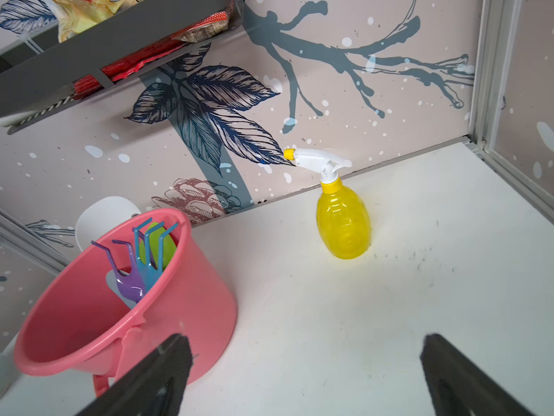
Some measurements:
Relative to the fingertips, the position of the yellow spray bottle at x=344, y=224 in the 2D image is higher.
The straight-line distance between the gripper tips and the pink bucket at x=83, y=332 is 39.3 centimeters.
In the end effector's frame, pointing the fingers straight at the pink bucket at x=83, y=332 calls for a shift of 30.5 centimeters left and 19.4 centimeters down.
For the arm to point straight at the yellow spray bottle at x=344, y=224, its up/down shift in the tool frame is 9.4 centimeters down.
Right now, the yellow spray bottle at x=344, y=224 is 27.7 centimeters from the gripper tips.
